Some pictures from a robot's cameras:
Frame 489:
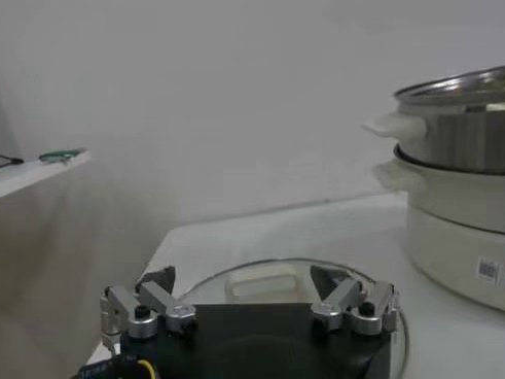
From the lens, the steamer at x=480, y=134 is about 309 millimetres away.
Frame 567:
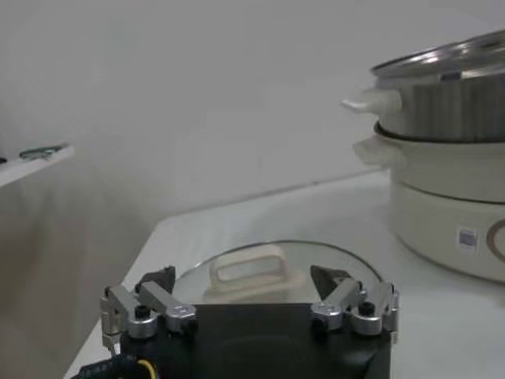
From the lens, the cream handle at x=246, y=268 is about 395 millimetres away.
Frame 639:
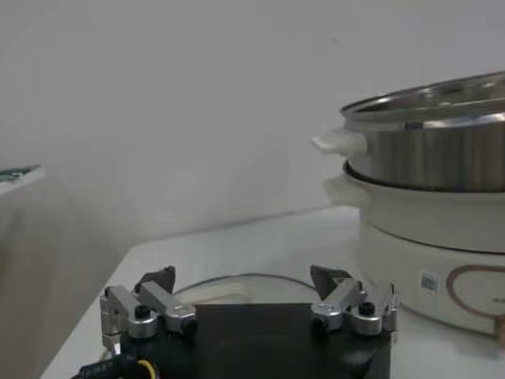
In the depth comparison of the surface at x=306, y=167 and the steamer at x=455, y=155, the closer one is the steamer at x=455, y=155.
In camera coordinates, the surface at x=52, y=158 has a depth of 673 millimetres.
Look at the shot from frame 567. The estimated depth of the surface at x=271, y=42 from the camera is 647 millimetres.
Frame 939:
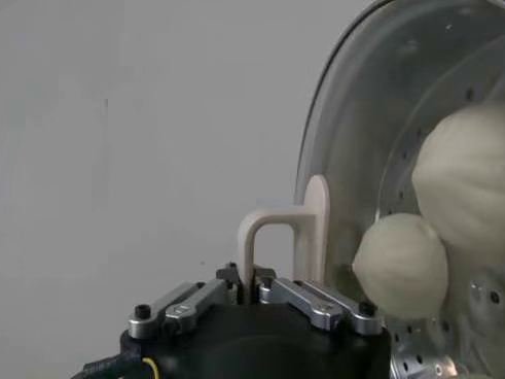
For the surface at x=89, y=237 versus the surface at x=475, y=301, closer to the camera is the surface at x=475, y=301.
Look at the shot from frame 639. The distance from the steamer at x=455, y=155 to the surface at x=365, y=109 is 208 millimetres.
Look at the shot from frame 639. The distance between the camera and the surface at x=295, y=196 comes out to 724 millimetres.
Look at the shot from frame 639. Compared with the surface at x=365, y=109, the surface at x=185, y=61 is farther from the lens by 165 millimetres.
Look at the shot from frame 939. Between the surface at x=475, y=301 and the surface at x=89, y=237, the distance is 456 millimetres.
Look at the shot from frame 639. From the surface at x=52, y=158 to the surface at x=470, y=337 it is 739 millimetres.
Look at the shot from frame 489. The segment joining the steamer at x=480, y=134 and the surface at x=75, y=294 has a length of 870 millimetres.
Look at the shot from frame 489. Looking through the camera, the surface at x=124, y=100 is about 680 millimetres away.
